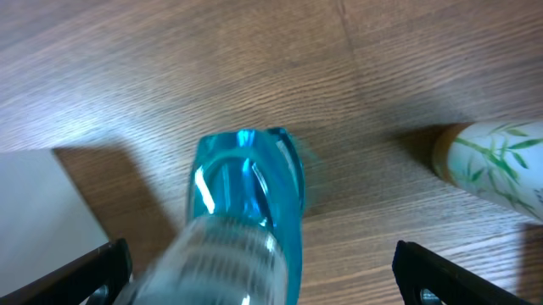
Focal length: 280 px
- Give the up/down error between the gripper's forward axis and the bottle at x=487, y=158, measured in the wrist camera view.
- up 1.2 cm
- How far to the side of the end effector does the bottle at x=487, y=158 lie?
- right 10.9 cm
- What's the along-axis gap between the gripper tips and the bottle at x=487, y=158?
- 5.2 cm
